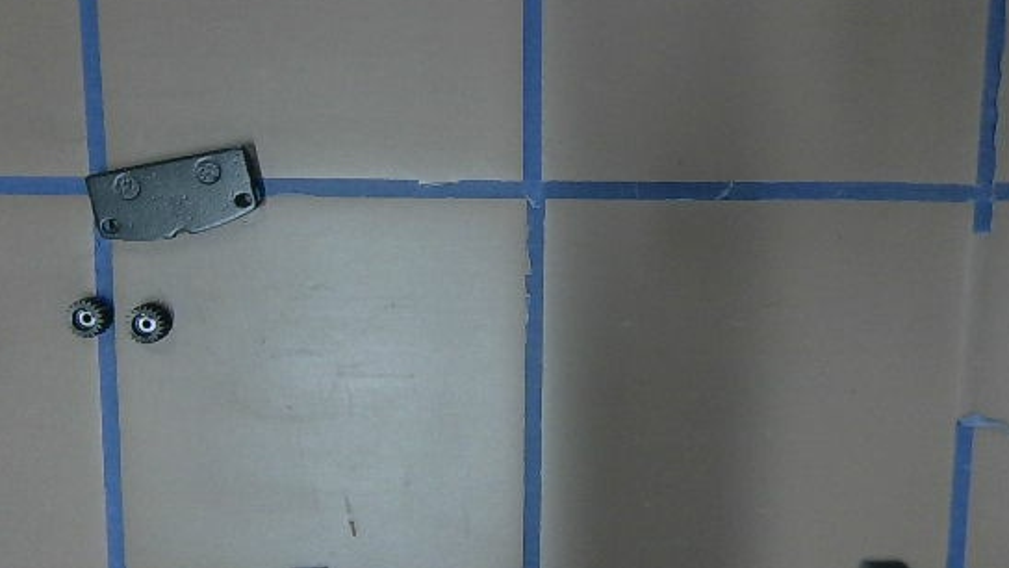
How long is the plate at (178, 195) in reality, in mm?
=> approximately 93 millimetres
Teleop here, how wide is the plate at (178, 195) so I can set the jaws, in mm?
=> approximately 41 millimetres
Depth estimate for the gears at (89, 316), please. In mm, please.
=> approximately 477 millimetres
